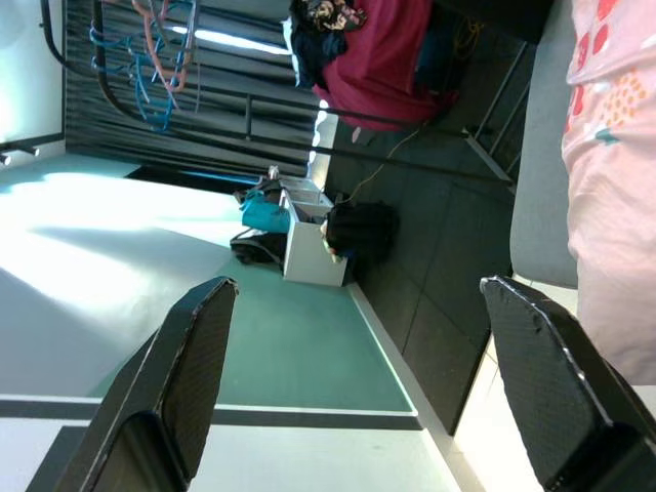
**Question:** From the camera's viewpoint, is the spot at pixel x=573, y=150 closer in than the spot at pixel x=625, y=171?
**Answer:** No

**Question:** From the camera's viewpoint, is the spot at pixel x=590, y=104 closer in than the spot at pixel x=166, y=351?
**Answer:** No

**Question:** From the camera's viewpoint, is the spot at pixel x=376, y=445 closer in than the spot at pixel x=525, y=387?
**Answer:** No

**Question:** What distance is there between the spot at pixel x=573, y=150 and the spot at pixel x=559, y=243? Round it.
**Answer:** 24 cm

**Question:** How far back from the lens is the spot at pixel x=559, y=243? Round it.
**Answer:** 71 cm

